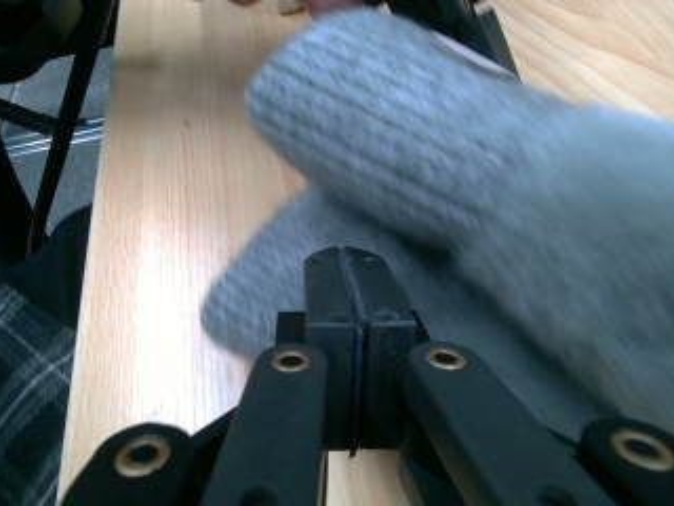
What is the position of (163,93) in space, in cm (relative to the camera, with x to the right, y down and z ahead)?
(-8.8, -8.0, 22.5)

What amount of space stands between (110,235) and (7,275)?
11.7 centimetres

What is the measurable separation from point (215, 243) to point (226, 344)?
6.3cm

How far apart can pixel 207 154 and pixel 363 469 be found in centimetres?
14.1

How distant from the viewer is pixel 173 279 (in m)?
0.162

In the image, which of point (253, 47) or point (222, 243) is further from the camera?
point (253, 47)

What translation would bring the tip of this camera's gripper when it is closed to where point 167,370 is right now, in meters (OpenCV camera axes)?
(-0.054, 0.031, 0.030)

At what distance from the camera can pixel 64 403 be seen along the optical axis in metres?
0.188

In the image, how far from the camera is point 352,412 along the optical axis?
79mm

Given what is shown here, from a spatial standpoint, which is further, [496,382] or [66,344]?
[66,344]

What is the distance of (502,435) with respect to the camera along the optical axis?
0.182 ft

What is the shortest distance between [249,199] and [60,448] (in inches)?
5.10

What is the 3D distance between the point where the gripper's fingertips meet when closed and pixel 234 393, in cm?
5.4

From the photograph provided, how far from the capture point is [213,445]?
6.2 cm

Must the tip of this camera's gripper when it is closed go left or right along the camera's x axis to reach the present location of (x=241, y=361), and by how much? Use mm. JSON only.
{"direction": "left", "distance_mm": 31}

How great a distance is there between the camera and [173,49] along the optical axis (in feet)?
0.811

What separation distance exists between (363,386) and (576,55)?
213mm

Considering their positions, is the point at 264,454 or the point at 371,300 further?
the point at 371,300

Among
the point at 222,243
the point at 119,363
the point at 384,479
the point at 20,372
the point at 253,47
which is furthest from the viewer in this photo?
the point at 253,47

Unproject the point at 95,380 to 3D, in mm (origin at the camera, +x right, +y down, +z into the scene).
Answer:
(-78, 41, 141)

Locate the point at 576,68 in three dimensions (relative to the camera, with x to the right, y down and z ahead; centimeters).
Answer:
(10.9, -8.4, 21.7)

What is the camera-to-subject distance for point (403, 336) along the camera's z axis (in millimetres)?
76

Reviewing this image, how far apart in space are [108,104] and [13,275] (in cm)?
11.0

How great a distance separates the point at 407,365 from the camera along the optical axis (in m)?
0.070

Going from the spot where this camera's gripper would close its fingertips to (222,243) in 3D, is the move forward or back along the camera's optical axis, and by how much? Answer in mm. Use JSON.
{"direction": "forward", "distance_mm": 57}

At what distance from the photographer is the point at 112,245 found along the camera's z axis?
172 millimetres

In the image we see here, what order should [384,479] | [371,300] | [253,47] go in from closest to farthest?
[371,300] < [384,479] < [253,47]
